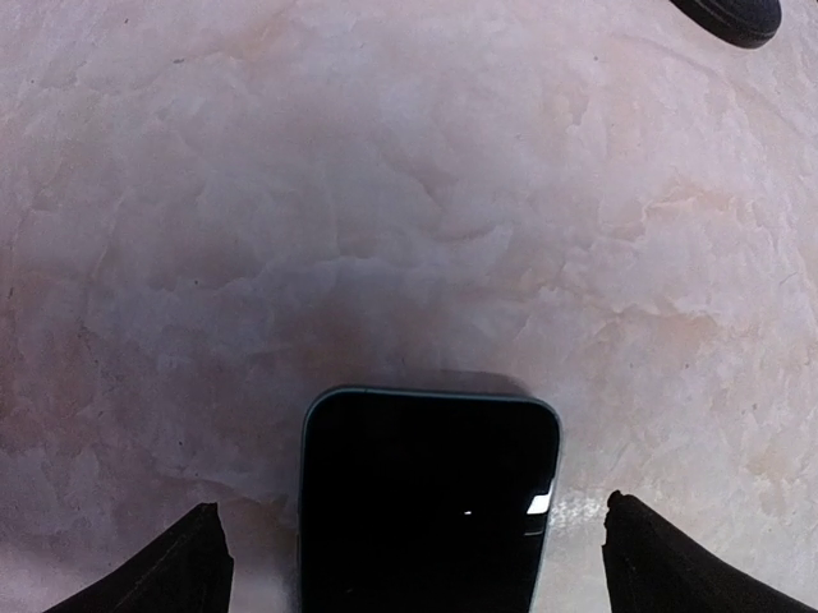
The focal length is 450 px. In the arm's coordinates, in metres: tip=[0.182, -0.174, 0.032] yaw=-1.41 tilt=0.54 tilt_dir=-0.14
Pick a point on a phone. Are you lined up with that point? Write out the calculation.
Phone: at (427, 485)
Going straight down, the gripper lands at: (403, 502)
Gap right in the picture ≈ 0.006 m
Gap up in the picture ≈ 0.004 m
Picture right, in the arm's axes = (cos(yaw), sin(yaw)) = (cos(-1.41), sin(-1.41)) = (0.160, -0.987)
Picture up, in the arm's axes = (-sin(yaw), cos(yaw)) = (0.987, 0.160)
Move = gap right × picture right + gap up × picture up = 0.006 × (0.160, -0.987) + 0.004 × (0.987, 0.160) = (0.005, -0.005) m
Goal = tip + move = (0.182, -0.174) + (0.005, -0.005) = (0.187, -0.179) m
Distance to move = √(0.005² + (-0.005)²) = 0.007 m
Lined up (within 0.02 m)? 0.007 < 0.02, so yes
